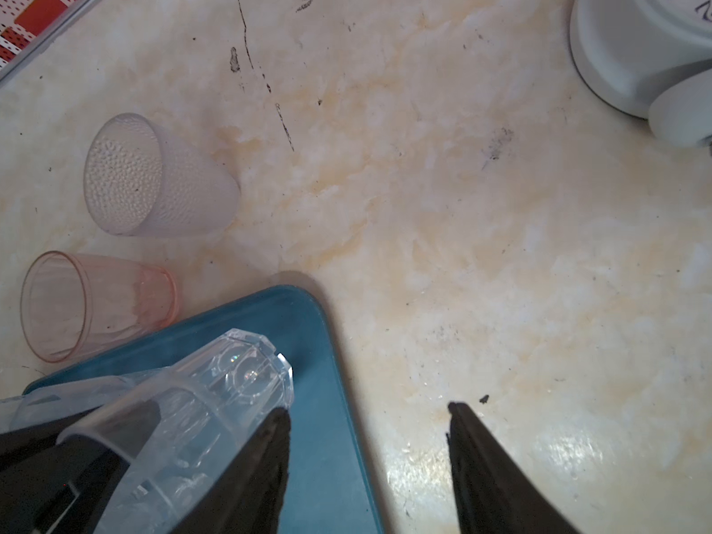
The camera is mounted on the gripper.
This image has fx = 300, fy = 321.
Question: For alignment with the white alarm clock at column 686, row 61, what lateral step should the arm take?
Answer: It's 14.6 centimeters right.

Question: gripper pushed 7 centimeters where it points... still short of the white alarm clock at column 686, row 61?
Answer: yes

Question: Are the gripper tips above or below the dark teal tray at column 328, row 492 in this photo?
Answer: In the photo, the gripper tips are above the dark teal tray at column 328, row 492.

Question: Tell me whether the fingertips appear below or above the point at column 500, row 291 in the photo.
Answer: In the photo, the fingertips are below the point at column 500, row 291.

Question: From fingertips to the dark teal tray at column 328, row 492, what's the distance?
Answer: Distance is 17.1 centimeters.

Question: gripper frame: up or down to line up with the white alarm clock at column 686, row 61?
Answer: The gripper should go up.

